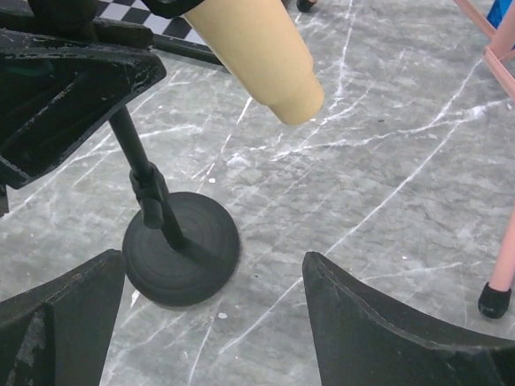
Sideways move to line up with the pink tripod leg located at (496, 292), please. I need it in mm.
right: 216 mm

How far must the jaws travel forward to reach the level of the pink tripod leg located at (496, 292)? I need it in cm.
6.2 cm

